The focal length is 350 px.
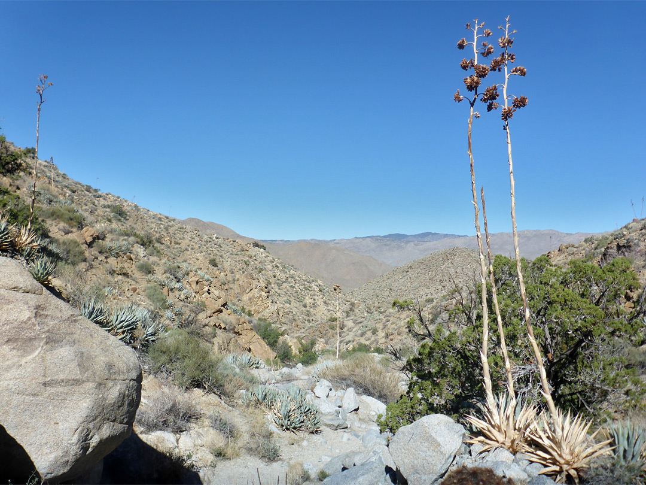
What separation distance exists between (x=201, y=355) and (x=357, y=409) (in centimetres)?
445

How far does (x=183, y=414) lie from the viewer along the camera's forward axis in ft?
22.0

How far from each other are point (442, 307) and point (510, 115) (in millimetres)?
18824

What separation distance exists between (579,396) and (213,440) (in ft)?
19.9

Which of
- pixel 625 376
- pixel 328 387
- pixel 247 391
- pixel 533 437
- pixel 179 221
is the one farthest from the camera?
pixel 179 221

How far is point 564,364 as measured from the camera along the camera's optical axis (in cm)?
546

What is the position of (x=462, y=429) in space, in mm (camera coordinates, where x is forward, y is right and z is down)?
(4547, 1794, 2393)

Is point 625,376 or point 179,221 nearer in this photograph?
point 625,376

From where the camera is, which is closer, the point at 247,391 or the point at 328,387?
the point at 247,391

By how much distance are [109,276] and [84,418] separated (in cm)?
1244

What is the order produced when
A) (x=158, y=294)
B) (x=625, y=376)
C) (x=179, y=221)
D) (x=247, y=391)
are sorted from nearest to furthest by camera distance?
(x=625, y=376) → (x=247, y=391) → (x=158, y=294) → (x=179, y=221)

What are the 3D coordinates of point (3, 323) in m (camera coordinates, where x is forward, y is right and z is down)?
(3.21, -2.90, 0.74)

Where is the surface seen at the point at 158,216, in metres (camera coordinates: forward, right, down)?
(34.66, -16.07, -2.55)

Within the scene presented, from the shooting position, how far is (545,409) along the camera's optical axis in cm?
534

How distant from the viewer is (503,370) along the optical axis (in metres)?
5.19

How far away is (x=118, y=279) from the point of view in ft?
46.1

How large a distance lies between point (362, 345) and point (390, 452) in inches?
602

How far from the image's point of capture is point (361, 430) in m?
8.66

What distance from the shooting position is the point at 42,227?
1307 cm

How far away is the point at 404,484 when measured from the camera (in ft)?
15.3

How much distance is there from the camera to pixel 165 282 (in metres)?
15.8

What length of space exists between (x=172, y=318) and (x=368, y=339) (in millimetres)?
12779

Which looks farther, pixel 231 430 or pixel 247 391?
pixel 247 391
